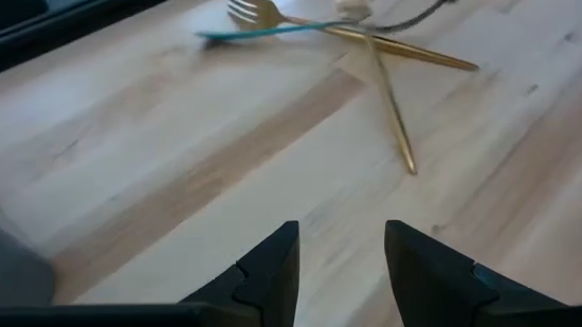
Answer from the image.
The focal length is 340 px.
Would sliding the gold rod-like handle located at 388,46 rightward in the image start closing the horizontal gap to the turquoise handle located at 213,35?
no
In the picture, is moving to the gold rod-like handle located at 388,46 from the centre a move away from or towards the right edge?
towards
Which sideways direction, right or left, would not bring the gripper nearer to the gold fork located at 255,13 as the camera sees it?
right
